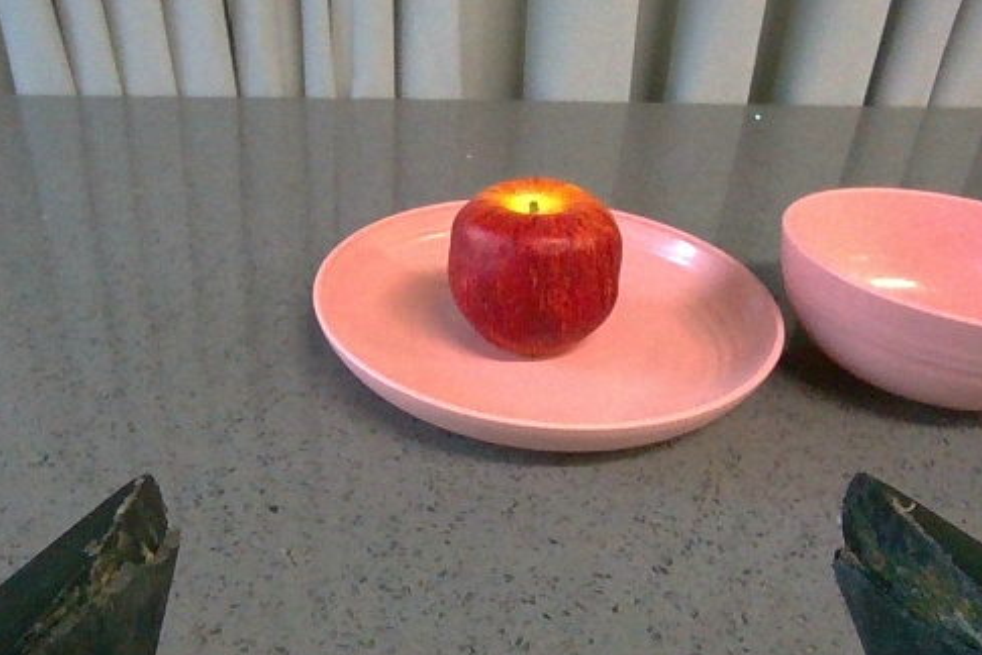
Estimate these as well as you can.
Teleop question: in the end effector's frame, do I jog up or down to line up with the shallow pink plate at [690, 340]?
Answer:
down
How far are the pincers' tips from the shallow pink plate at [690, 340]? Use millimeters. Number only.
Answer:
272
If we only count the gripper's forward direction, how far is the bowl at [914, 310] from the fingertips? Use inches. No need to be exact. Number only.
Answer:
6
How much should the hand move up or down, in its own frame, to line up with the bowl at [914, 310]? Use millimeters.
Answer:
down 67
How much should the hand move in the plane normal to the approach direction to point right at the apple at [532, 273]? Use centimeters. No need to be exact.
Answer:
right 3 / down 7
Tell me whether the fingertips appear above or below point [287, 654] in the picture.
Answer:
above
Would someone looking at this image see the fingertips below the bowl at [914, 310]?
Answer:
yes
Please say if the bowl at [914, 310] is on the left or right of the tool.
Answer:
right
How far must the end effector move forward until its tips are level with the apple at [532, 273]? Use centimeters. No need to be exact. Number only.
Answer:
19
